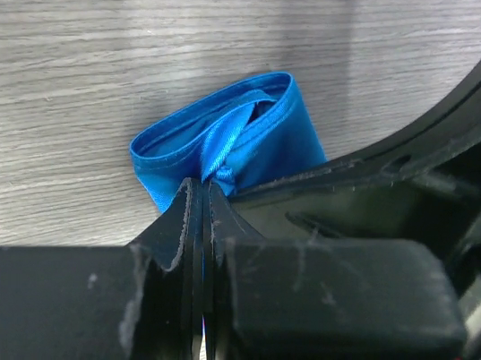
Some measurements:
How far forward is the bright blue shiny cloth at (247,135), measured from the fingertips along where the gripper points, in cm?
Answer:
1.7 centimetres more.
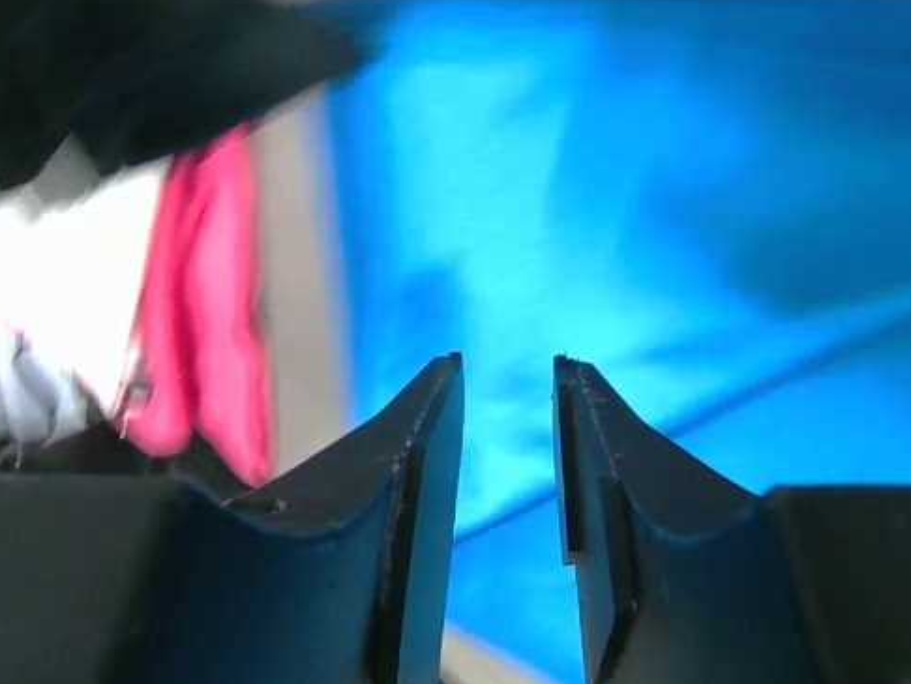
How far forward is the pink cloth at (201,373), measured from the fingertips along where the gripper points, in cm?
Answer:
12.6 centimetres more.
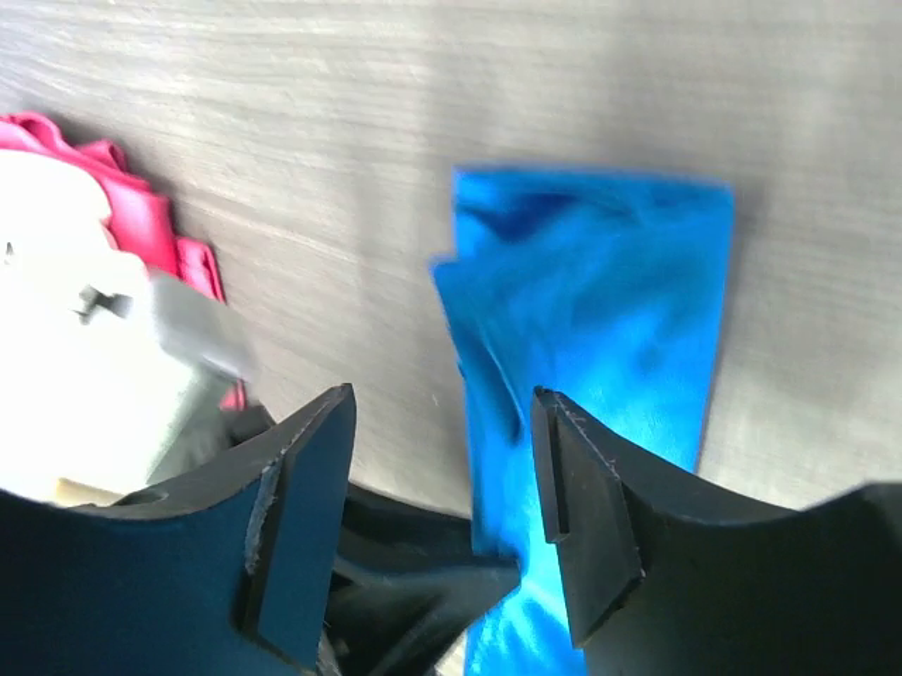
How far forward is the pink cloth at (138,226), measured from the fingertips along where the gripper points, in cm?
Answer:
15.4 centimetres more.
